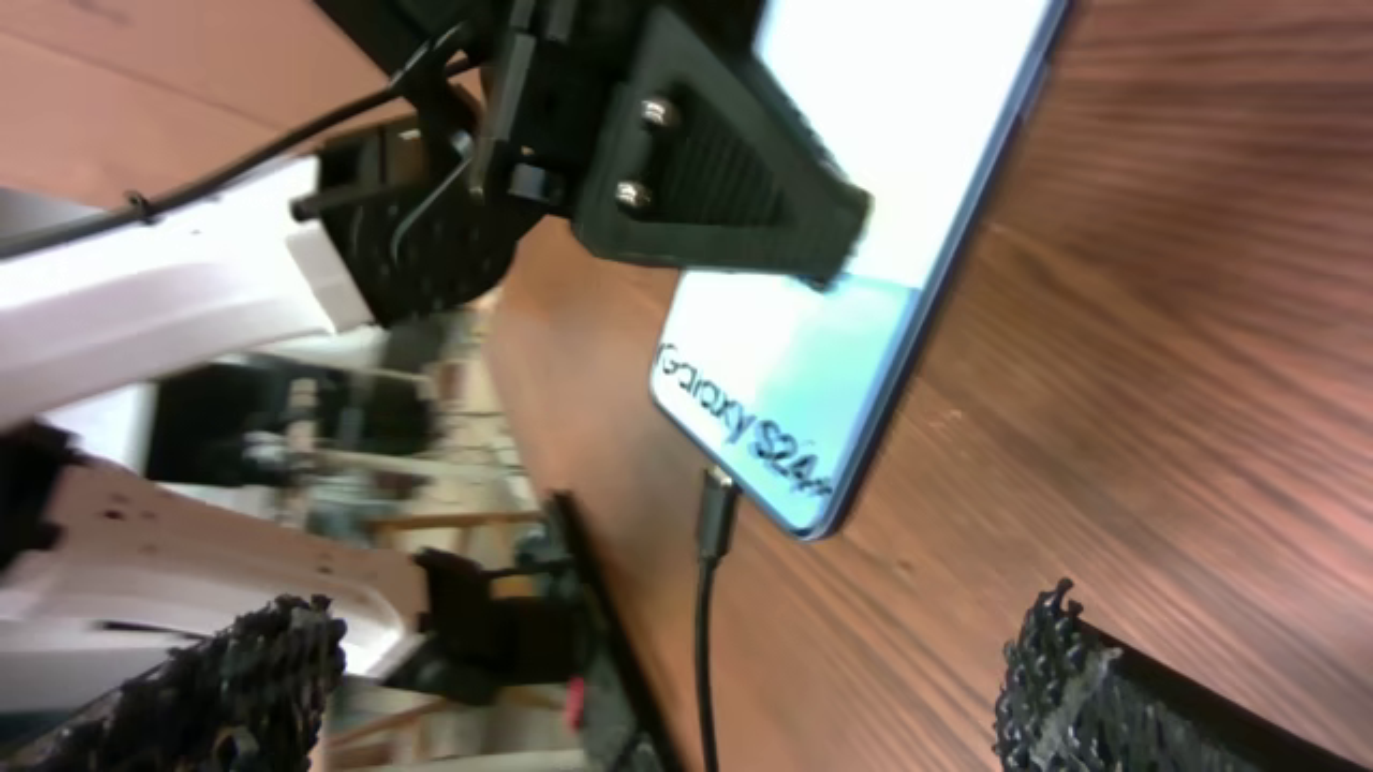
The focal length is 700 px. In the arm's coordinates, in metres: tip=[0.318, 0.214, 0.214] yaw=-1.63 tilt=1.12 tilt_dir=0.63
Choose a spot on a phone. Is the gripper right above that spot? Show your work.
Phone: pixel (908, 76)
Going straight down, the gripper lands at: (1245, 632)
Gap right in the picture: about 0.024 m (measured in the arm's xy plane; from this camera angle, the point appears left of the landing spot)
Gap up in the picture: about 0.097 m
Picture right, in the arm's axes = (cos(yaw), sin(yaw)) = (cos(-1.63), sin(-1.63)) = (-0.059, -0.998)
Picture up, in the arm's axes = (-sin(yaw), cos(yaw)) = (0.998, -0.059)
Move = gap right * picture right + gap up * picture up = 0.024 * (-0.059, -0.998) + 0.097 * (0.998, -0.059) = (0.095, -0.030) m
Target = tip + move = (0.318, 0.214) + (0.095, -0.030) = (0.413, 0.184) m
Distance to move = sqrt(0.095^2 + (-0.030)^2) = 0.100 m
Lined up (within 0.02 m)? 0.100 >= 0.02, so no
